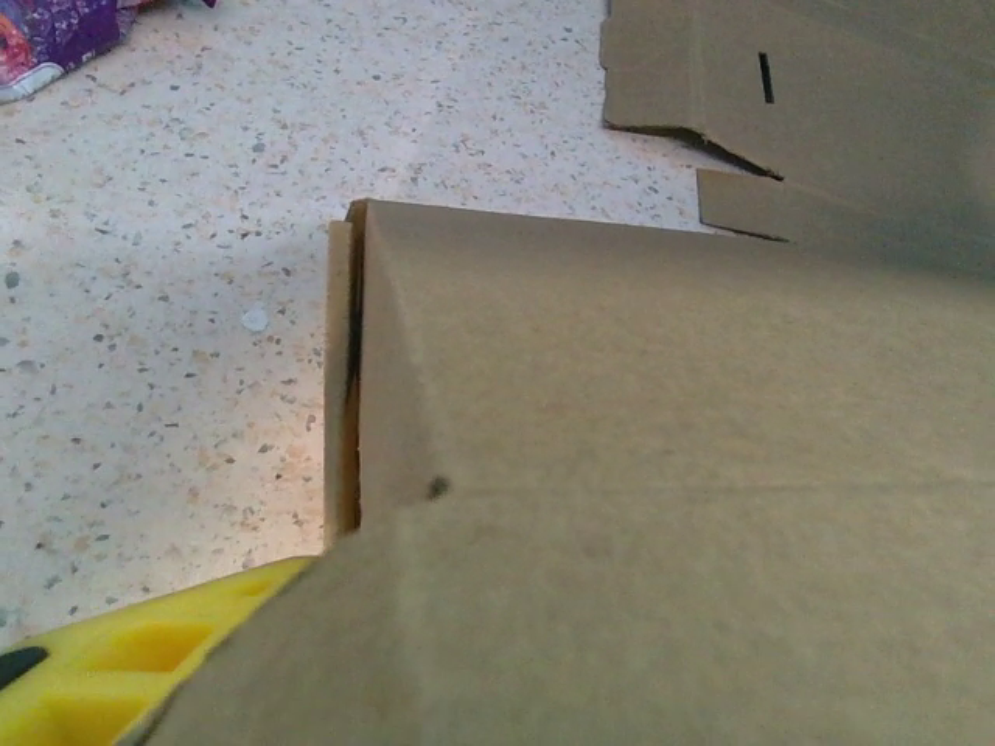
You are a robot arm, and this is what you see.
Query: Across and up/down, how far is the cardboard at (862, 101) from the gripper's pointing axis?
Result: Right 18.6cm; up 5.6cm.
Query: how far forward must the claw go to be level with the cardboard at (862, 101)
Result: 28.3cm.
